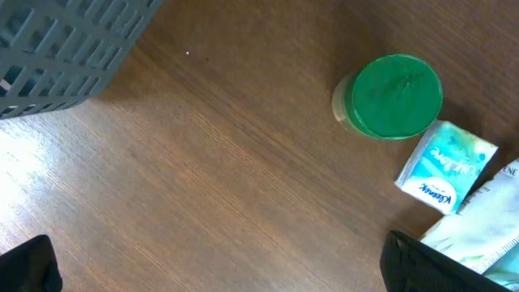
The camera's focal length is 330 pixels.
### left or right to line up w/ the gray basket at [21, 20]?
left

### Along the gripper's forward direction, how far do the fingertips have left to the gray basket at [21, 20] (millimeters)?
128

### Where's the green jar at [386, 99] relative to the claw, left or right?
right

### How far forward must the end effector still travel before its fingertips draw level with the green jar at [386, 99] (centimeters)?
16.8

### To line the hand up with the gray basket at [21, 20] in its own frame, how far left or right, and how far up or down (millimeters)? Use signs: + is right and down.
(-115, -48)

